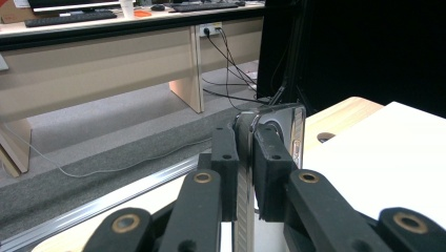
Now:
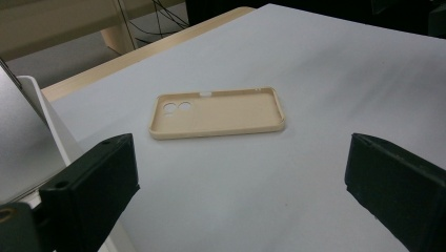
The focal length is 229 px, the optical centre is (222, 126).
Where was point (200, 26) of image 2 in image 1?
[323, 117]
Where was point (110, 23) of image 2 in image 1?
[185, 75]
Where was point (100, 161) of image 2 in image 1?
on the gripper
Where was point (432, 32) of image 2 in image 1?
moved
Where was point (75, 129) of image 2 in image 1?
out of view
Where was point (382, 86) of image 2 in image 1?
out of view
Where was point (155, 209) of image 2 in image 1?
out of view
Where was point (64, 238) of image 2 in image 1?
on the gripper
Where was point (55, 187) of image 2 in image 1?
on the gripper
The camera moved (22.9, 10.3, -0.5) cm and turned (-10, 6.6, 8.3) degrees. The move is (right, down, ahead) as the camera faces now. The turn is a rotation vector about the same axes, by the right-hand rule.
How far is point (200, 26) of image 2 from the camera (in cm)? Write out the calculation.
Match in image 1: (323, 117)
Lens distortion: small
Without the rotation = (323, 117) rotated by (10, -6.6, -8.3) degrees = (290, 65)
Shift in x = 290 - 200 = 90 px
Pixels from centre = 290 - 222 = 68 px
Depth = (focal length * move right - pixels from centre * move ahead) / shift = (229 * 22.9 - 68 * (-0.5)) / 90 = (5244.1 - (-34)) / 90 = 5278.1 / 90 = 58.6 cm
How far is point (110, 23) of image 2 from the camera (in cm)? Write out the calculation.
Match in image 1: (185, 75)
Lens distortion: small
Without the rotation = (185, 75) rotated by (10, -6.6, -8.3) degrees = (144, 37)
Shift in x = 144 - 110 = 34 px
Pixels from centre = 144 - 222 = -78 px
Depth = (focal length * move right - pixels from centre * move ahead) / shift = (229 * 22.9 - (-78) * (-0.5)) / 34 = (5244.1 - 39) / 34 = 5205.1 / 34 = 153.1 cm
